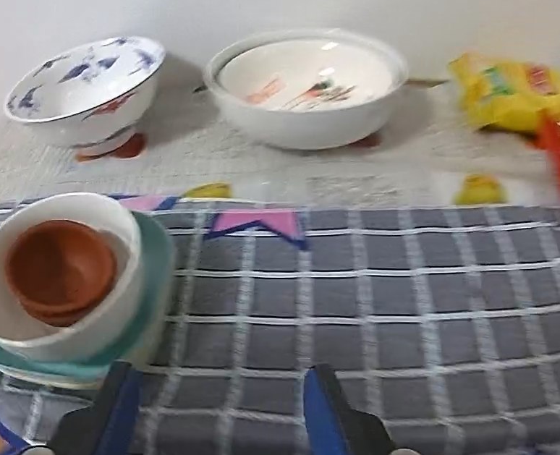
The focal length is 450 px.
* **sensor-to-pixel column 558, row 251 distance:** 13 inches
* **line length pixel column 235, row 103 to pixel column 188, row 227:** 5 inches
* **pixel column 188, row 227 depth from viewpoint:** 14 inches
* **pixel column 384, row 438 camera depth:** 3 inches
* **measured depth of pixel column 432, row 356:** 11 inches
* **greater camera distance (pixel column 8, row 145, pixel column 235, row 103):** Pixel column 8, row 145
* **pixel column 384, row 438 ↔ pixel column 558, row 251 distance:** 13 inches
